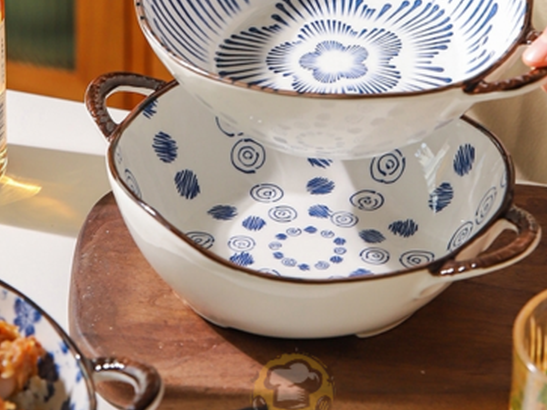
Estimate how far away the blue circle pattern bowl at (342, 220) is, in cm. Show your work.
Edge pixels: (106, 174), (541, 231)
True size ≈ 30.1 cm
Size in the image = √((541 − 106)² + (231 − 174)²) = 439 px
Focal length ≈ 1160 px
Distance = focal length × true size / size in the image = 1160 × 30.1 / 439 = 79.5 cm
